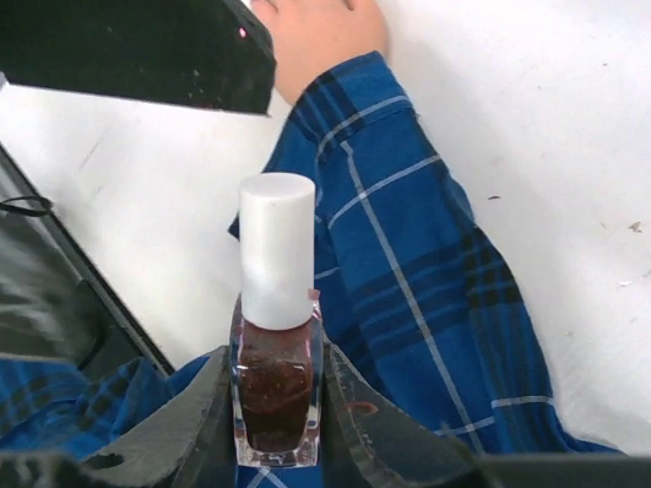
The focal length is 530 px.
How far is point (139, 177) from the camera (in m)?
0.437
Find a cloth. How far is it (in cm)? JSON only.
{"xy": [427, 318], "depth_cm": 24.7}
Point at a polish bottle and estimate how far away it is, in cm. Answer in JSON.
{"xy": [275, 330], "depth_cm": 11.4}
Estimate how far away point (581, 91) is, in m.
0.282
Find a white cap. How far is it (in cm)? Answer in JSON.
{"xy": [278, 194], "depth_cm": 10.0}
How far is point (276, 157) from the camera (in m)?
0.339
